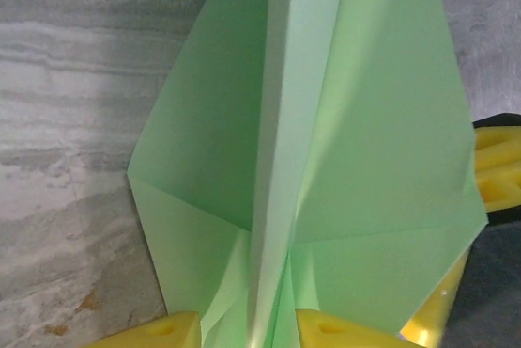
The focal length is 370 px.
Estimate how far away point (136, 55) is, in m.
0.07
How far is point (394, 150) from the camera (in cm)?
7.8
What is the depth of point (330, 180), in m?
0.08
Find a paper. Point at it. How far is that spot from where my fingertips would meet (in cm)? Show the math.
Where the fingertips would meet: pixel (244, 330), depth ≈ 9.3 cm
Paper: pixel (302, 174), depth ≈ 7.6 cm
Ahead = object depth - fingertip depth = 7.6 - 9.3 = -1.7 cm
Right of the fingertips ≈ 1.2 cm
Down from the fingertips ≈ -3.9 cm
Straight-line distance = √(ahead² + right² + down²) = √((-1.7)² + 1.2² + (-3.9)²) = 4.4 cm
